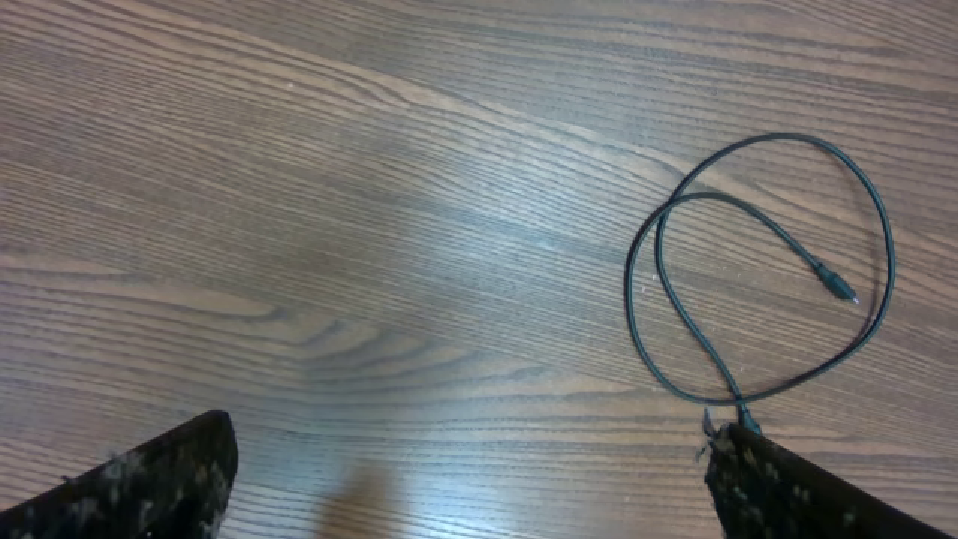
teleop check: sideways distance from claw to the small plug near (833, 282)? -> right by 258 mm
For this image, determine the depth of the small plug near (833, 282). -> ~353 mm
